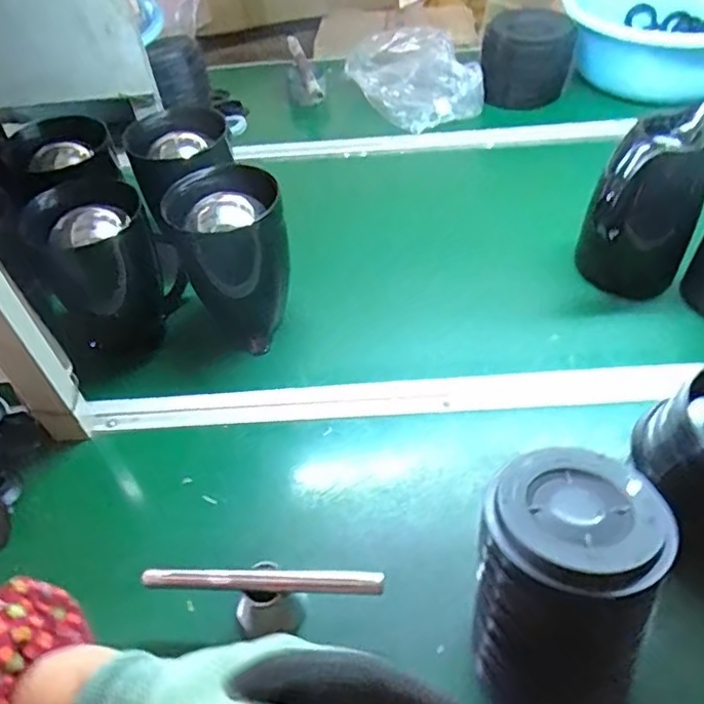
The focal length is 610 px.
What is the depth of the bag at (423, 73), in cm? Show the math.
Opposite edges: (345, 73), (482, 73)
Real size: about 25.7 cm
Size in the image = 482 - 345 = 137 px
Depth = focal length * real size / size in the image = 610 * 25.7 / 137 = 114.4 cm
